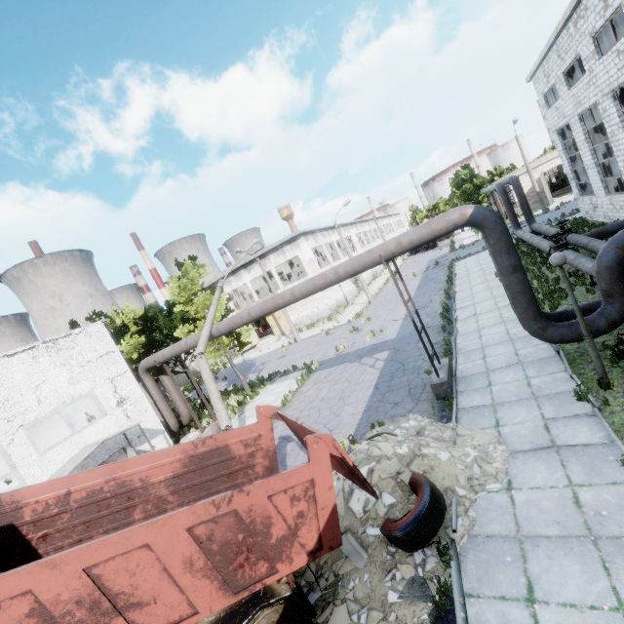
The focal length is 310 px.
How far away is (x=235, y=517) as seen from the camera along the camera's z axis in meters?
4.50

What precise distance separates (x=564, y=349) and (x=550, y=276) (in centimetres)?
717

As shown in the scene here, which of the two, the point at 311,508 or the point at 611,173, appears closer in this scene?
the point at 311,508

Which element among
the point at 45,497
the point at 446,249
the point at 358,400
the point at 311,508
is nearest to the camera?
the point at 311,508

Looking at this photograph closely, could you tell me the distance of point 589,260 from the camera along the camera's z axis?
11883 mm

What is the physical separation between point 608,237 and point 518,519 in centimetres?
1754

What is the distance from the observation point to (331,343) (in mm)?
24109

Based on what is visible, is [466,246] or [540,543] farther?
[466,246]

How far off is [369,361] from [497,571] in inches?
462

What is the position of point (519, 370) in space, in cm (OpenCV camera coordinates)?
(646, 181, 973)

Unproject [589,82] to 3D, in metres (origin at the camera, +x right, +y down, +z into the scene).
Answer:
(14.09, -11.67, 15.85)

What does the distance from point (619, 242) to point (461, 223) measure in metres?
3.47

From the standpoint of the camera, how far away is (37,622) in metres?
3.49

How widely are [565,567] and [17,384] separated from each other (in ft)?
55.0

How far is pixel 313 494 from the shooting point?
16.5 feet

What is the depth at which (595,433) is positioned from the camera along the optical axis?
21.2 ft

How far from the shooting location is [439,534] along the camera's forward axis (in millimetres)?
5926

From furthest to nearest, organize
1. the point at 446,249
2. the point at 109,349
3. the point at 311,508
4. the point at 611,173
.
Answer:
the point at 446,249 → the point at 611,173 → the point at 109,349 → the point at 311,508

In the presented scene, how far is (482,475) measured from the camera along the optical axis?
671 cm

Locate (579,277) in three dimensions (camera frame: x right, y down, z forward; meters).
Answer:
(11.77, -1.52, 13.73)

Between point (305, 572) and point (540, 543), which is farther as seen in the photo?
point (305, 572)

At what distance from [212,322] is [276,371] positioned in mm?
9627

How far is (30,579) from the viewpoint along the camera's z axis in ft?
11.4
